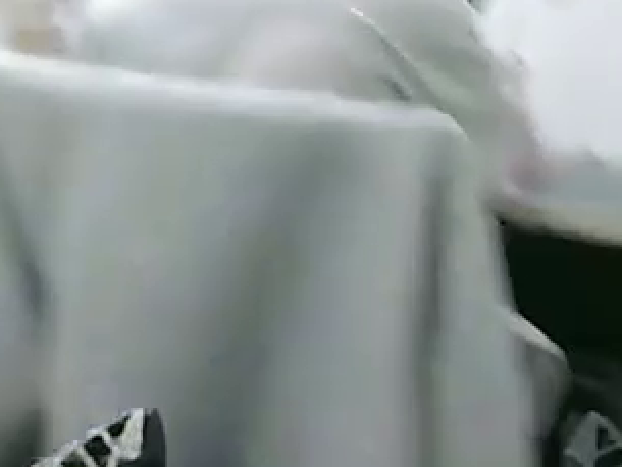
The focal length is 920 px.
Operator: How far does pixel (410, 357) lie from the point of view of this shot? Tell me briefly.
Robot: 22.1 in from the camera.
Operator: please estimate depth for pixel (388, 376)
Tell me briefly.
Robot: Its depth is about 22.0 in.
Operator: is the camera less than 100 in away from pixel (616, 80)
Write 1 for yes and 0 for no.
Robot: 1
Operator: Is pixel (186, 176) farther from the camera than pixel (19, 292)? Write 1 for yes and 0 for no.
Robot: 0
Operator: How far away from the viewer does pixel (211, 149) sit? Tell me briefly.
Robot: Around 22.0 in.
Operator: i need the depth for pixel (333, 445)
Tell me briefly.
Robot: 22.6 in, roughly.
